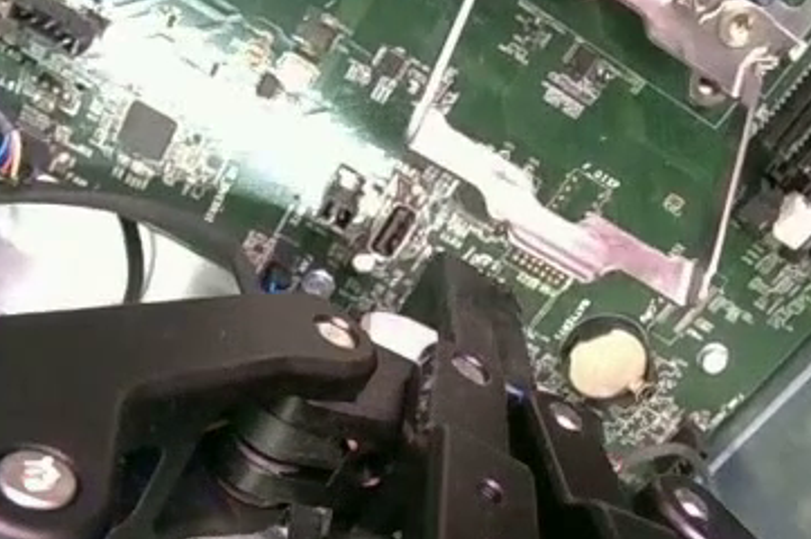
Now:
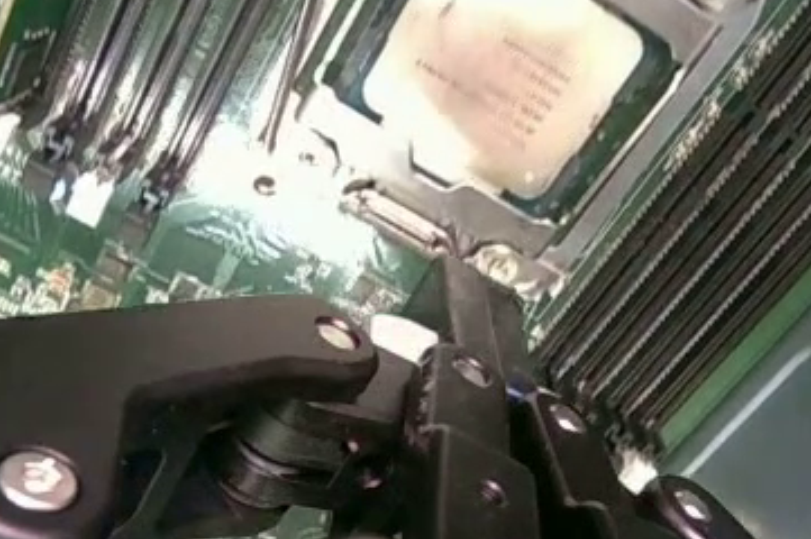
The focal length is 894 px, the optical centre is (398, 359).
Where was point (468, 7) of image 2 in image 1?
out of view
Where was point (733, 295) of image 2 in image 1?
out of view
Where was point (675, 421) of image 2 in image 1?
out of view
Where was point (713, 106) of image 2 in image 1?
out of view
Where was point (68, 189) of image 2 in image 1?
out of view
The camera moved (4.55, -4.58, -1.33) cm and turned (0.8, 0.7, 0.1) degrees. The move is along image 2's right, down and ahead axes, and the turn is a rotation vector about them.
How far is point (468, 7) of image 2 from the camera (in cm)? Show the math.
Same point in image 1: out of view, so can't triangulate
Depth ≈ 16.7 cm
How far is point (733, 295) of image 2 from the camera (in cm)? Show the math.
Same point in image 1: out of view, so can't triangulate
Depth ≈ 20.2 cm
